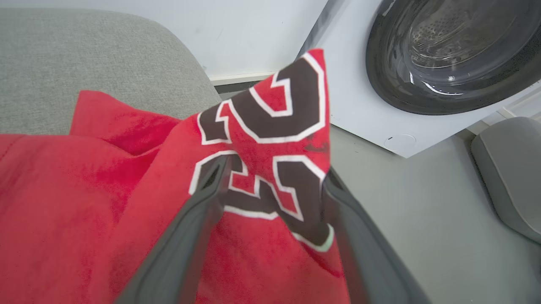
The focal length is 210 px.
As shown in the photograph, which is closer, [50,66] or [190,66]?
[50,66]

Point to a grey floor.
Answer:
(422, 219)

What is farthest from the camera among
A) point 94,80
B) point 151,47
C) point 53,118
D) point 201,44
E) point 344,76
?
point 344,76

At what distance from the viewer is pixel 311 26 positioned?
59.7cm

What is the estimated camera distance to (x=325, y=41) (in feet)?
1.770

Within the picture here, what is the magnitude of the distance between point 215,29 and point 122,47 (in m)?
0.306

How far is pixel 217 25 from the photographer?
0.471 metres

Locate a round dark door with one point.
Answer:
[444,54]

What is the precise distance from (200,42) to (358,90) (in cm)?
44.5

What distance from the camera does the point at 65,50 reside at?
0.190 metres

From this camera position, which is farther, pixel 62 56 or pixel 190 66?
pixel 190 66

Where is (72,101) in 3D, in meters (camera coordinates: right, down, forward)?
(-0.161, -0.040, 0.163)

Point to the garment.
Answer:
(84, 190)

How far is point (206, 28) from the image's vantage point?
465 mm

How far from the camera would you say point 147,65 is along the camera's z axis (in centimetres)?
22.1

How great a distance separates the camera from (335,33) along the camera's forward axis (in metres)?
0.520

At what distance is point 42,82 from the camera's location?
6.35 inches

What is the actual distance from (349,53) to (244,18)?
282 millimetres

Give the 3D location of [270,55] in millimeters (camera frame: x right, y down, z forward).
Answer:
(1, -284, 620)

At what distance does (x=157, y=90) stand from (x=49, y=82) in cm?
8.3
